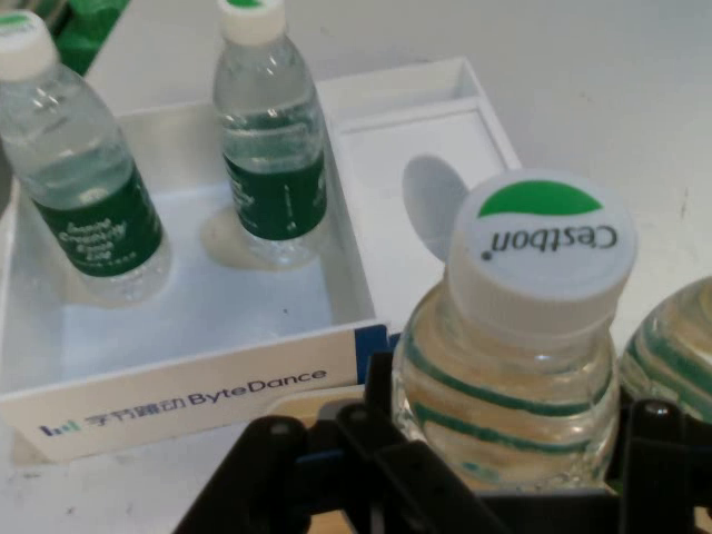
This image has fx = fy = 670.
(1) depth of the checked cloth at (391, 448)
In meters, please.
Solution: No checked cloth visible
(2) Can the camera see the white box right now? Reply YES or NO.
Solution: YES
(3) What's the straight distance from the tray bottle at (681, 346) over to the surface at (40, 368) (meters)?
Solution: 0.326 metres
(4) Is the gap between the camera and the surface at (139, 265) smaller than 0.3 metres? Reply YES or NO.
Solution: NO
